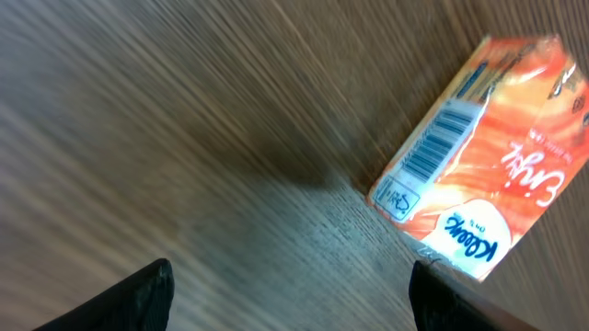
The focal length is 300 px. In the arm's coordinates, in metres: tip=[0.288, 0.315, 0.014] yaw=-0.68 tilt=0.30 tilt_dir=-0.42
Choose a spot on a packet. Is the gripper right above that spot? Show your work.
Packet: at (485, 164)
Where the gripper would land: (274, 236)
Gap right in the picture ≈ 0.061 m
Gap up in the picture ≈ 0.034 m
Picture right, in the arm's axes = (cos(yaw), sin(yaw)) = (cos(-0.68), sin(-0.68)) = (0.778, -0.629)
Picture up, in the arm's axes = (-sin(yaw), cos(yaw)) = (0.629, 0.778)
Move = gap right × picture right + gap up × picture up = 0.061 × (0.778, -0.629) + 0.034 × (0.629, 0.778) = (0.069, -0.012) m
Goal = tip + move = (0.288, 0.315) + (0.069, -0.012) = (0.357, 0.303) m
Length of the move = √(0.069² + (-0.012)²) = 0.070 m
Lined up (within 0.02 m)? 0.070 ≥ 0.02, so no
